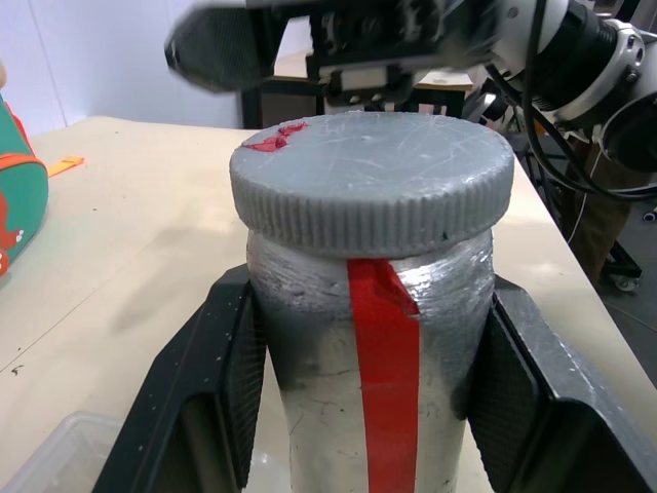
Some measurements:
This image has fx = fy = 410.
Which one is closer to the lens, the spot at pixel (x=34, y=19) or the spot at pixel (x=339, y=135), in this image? the spot at pixel (x=339, y=135)
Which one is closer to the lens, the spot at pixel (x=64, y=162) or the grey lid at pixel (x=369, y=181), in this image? the grey lid at pixel (x=369, y=181)
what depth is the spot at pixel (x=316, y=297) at Around 0.064m.
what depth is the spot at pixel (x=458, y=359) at The depth is 0.069m.
